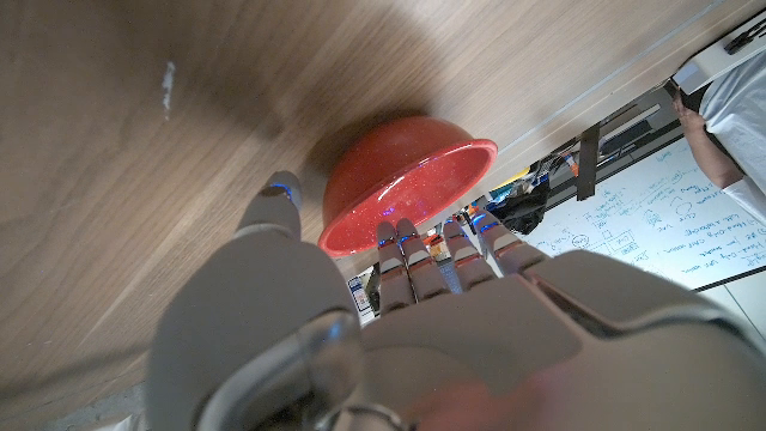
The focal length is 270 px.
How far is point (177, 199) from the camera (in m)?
0.17
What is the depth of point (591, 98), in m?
0.40
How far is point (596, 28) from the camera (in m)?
0.23
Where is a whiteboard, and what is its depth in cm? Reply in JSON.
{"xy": [658, 220], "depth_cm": 161.6}
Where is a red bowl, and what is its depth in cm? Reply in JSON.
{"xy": [415, 162], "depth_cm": 15.3}
